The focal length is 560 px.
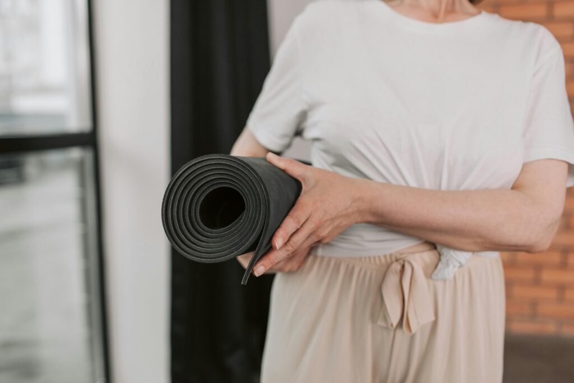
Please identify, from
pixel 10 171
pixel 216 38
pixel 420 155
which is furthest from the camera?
pixel 216 38

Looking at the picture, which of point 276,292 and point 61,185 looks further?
point 61,185

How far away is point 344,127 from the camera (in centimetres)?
96

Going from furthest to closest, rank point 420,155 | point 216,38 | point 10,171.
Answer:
point 216,38, point 10,171, point 420,155

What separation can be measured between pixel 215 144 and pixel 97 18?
24.7 inches

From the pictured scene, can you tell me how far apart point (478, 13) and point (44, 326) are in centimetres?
178

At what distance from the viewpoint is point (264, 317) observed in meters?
2.55

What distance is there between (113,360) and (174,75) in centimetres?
115

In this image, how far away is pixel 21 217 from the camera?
1.91m

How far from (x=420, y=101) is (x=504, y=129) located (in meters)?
0.15

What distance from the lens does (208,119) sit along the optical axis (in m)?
2.21

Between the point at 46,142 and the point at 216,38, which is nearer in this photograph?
the point at 46,142

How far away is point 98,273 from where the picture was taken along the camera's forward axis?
2.14 metres

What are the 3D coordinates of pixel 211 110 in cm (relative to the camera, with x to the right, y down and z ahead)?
(-30, -32, 221)

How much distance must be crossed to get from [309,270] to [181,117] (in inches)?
45.2

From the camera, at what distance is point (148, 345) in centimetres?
220

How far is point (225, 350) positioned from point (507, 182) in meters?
1.65

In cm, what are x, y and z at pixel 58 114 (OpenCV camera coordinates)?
(-83, -28, 202)

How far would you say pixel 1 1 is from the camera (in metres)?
1.72

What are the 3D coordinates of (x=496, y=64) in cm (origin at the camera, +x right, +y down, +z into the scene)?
(37, -23, 99)

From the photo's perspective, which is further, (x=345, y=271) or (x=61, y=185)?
(x=61, y=185)

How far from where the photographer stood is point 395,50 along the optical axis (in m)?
1.00

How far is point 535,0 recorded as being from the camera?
10.3ft
